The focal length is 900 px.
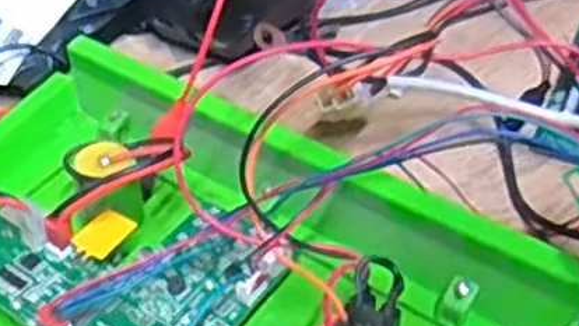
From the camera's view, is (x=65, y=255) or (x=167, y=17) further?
(x=167, y=17)

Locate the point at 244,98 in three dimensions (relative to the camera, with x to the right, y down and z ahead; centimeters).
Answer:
(-2.3, -3.2, 45.0)

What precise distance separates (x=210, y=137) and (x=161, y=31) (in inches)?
3.72

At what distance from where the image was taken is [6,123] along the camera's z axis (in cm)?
42.5

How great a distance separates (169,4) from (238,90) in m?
0.055

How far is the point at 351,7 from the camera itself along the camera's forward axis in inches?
18.90

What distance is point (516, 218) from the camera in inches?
15.21

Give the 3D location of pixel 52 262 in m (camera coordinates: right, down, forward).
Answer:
(-0.091, 0.038, 0.339)

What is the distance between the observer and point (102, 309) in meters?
0.323

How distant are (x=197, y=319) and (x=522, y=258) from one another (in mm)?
116

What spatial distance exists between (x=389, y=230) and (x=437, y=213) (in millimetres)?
23

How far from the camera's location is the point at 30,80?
0.429 metres

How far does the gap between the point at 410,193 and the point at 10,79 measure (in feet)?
0.670

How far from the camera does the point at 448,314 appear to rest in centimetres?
33.8

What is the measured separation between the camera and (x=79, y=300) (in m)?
0.324

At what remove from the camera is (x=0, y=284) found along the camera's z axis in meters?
0.330

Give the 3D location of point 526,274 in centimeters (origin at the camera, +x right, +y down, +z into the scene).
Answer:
(8.3, 3.9, 32.9)

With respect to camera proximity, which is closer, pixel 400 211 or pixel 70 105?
pixel 400 211

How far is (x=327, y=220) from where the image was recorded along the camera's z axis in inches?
14.77

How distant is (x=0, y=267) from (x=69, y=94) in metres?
0.121
